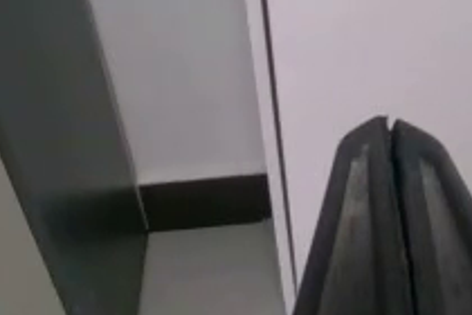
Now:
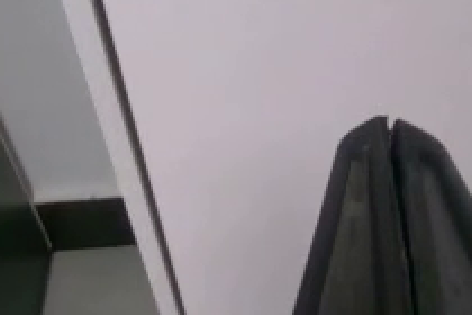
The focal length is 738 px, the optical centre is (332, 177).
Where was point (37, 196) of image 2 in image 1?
[140, 179]
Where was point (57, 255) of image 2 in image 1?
[152, 235]
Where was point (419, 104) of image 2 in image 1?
out of view
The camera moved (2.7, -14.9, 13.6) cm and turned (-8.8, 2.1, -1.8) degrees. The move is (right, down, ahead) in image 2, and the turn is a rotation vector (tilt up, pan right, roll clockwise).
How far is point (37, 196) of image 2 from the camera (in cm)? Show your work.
In image 1: (140, 179)
Lens distortion: small
Corrected for the turn = (140, 179) rotated by (8.8, -2.1, 1.8) degrees = (110, 58)
Disparity in y = 58 - 196 = -138 px
Pixels from centre = 58 - 177 = -119 px
Depth = (focal length · move down - pixels from centre · move ahead) / disparity = (738 · (-14.9) - (-119) · 13.6) / (-138) = (-10996.2 - (-1618.4)) / (-138) = -9377.8 / (-138) = 68.0 cm
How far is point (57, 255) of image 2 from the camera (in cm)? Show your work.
In image 1: (152, 235)
Lens distortion: small
Corrected for the turn = (152, 235) rotated by (8.8, -2.1, 1.8) degrees = (123, 115)
Disparity in y = 115 - 255 = -140 px
Pixels from centre = 115 - 177 = -62 px
Depth = (focal length · move down - pixels from centre · move ahead) / disparity = (738 · (-14.9) - (-62) · 13.6) / (-140) = (-10996.2 - (-843.2)) / (-140) = -10153 / (-140) = 72.5 cm
